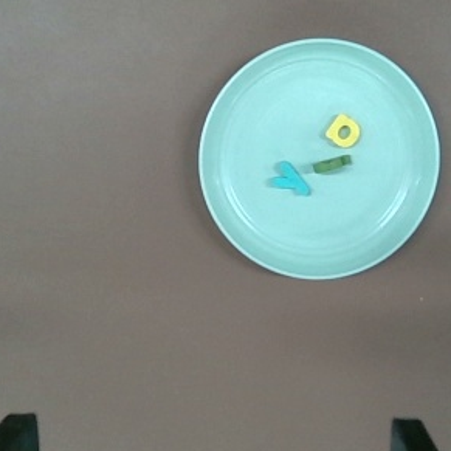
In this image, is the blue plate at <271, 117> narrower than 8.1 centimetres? No.
